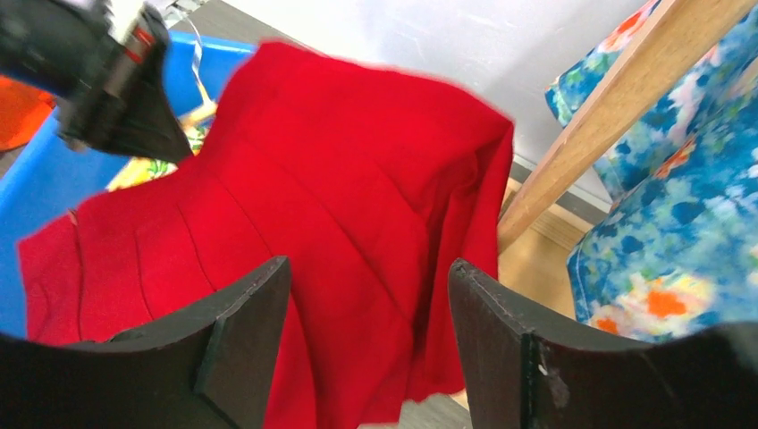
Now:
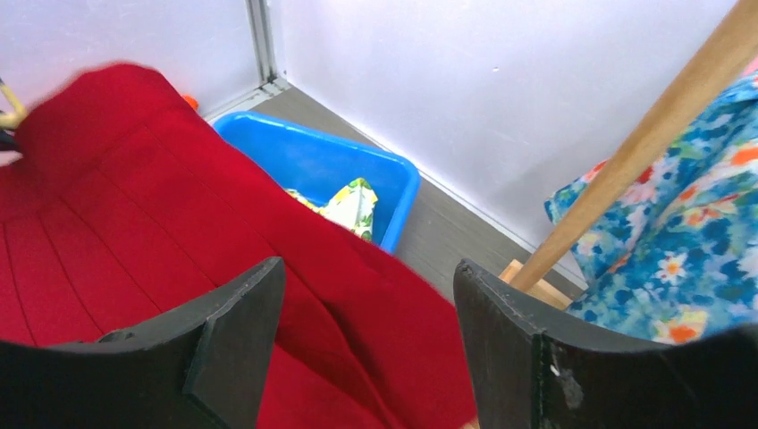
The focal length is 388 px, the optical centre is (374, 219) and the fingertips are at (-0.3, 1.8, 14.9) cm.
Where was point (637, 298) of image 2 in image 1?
[714, 213]
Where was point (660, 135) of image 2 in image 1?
out of view
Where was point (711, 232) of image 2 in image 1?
out of view
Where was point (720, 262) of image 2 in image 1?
out of view
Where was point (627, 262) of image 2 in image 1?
[690, 159]
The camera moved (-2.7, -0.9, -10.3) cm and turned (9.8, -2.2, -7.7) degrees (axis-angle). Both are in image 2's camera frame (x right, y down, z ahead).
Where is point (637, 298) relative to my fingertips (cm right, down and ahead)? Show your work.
Same point in image 1: (714, 213)
Lens distortion: small
With the camera's turn undone = (714, 213) rotated by (-9.8, 2.2, 7.7) degrees = (743, 330)
Shift in x = 743 - 637 = 106 px
Pixels from centre = 743 - 374 = 369 px
Depth = (focal length * move right - pixels from centre * move ahead) / shift = (388 * (-2.7) - 369 * (-10.3)) / 106 = (-1047.6 - (-3800.7)) / 106 = 2753.1 / 106 = 26.0 cm
Right of the camera ≈ 17.9 cm
Down from the camera ≈ 5.4 cm
Offset = (right, down, depth) - fingertips = (17.9, 5.4, 26.0) - (-0.3, 1.8, 14.9) = (18.2, 3.6, 11.1) cm
Between the fingers? no
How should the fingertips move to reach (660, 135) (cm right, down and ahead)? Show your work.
Same point in image 1: out of view, so can't triangulate
Depth ≈ 17.4 cm
Right of the camera ≈ 13.0 cm
Down from the camera ≈ -3.8 cm
Offset = (right, down, depth) - fingertips = (13.0, -3.8, 17.4) - (-0.3, 1.8, 14.9) = (13.3, -5.6, 2.5) cm
Between the fingers? no
